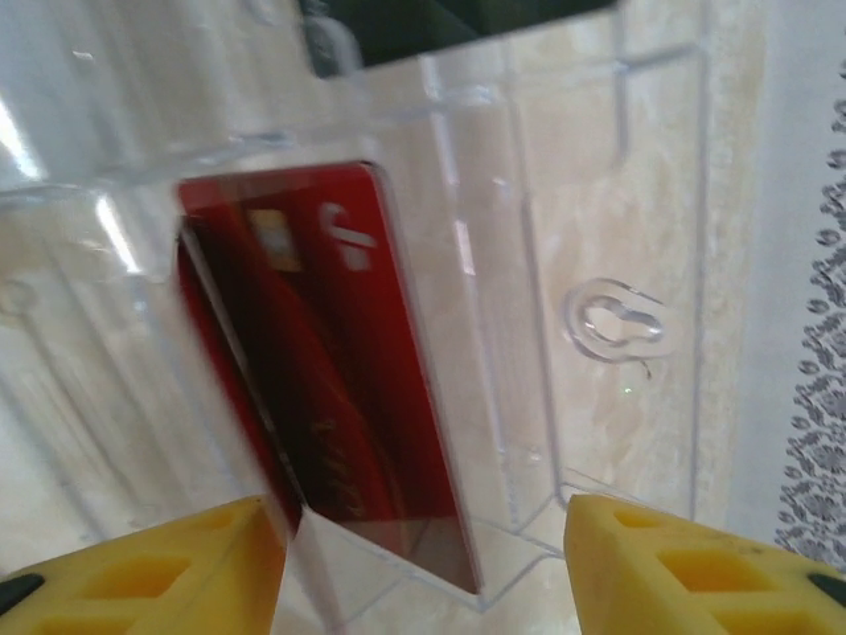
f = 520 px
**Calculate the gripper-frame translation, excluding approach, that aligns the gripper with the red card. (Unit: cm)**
Left 1.7 cm and up 2.1 cm.

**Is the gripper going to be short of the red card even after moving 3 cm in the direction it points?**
No.

